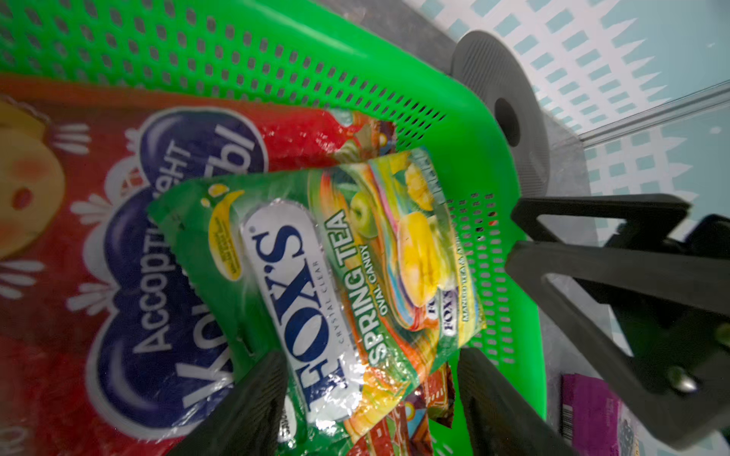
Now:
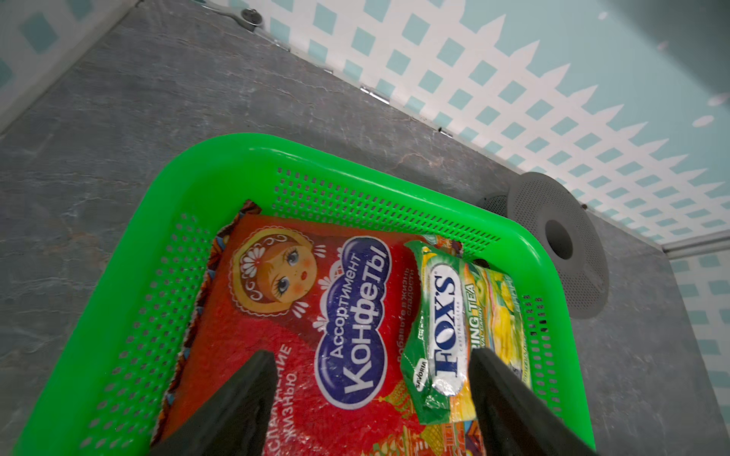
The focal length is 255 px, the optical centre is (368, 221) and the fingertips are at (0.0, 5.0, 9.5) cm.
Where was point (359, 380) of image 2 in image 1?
[217, 373]
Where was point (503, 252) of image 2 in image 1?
[445, 132]
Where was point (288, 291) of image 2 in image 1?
out of view
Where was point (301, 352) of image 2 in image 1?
[34, 374]
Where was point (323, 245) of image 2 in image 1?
[83, 126]
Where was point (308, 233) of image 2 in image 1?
[36, 100]
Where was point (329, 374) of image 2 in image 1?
[138, 388]
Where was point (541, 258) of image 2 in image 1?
[493, 135]
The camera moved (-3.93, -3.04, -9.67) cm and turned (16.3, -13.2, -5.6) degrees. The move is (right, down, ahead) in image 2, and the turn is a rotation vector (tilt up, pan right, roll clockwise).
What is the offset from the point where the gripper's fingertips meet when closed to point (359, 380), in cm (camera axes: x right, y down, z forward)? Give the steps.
Match in image 1: (217, 373)
Lens distortion: small
With the camera's turn undone = (217, 373) rotated by (-16.3, 13.2, 5.6) degrees = (246, 449)
Disparity in x = 246 - 359 = -113 px
Pixels from centre = 246 - 368 = -122 px
Depth = (focal length * move right - pixels from centre * move ahead) / disparity = (255 * (-3.93) - (-122) * (-9.67)) / (-113) = (-1002.15 - 1179.74) / (-113) = -2181.89 / (-113) = 19.3 cm
Right of the camera: about -0.7 cm
Down from the camera: about 11.2 cm
Offset = (right, down, depth) - fingertips = (-0.7, 11.2, 19.3) - (0.0, 5.0, 9.5) = (-0.7, 6.2, 9.8) cm
Is that point where the fingertips would close? no
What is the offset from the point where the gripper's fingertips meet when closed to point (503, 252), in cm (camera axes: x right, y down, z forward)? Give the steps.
Match in image 1: (445, 132)
Lens distortion: small, but non-square pixels can throw off triangulation
Estimated depth: about 29.9 cm
Right of the camera: about 15.9 cm
Down from the camera: about 3.4 cm
Offset = (right, down, depth) - fingertips = (15.9, 3.4, 29.9) - (0.0, 5.0, 9.5) = (15.9, -1.6, 20.4) cm
Is that point where the fingertips would close? no
